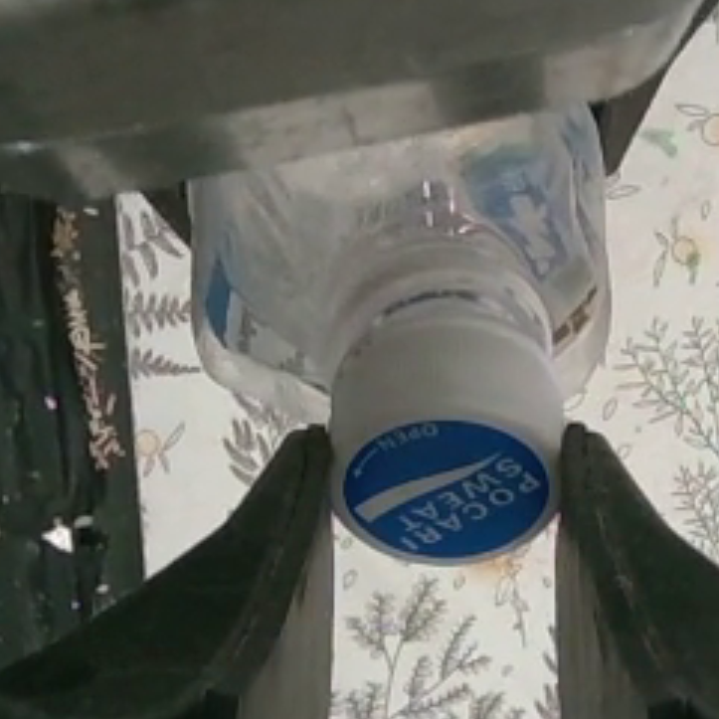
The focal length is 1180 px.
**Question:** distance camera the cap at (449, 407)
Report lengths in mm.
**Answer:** 134

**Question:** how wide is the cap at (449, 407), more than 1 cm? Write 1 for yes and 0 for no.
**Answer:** 1

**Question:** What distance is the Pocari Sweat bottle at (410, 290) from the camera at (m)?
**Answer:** 0.150

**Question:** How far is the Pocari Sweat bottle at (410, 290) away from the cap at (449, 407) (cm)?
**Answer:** 2.2

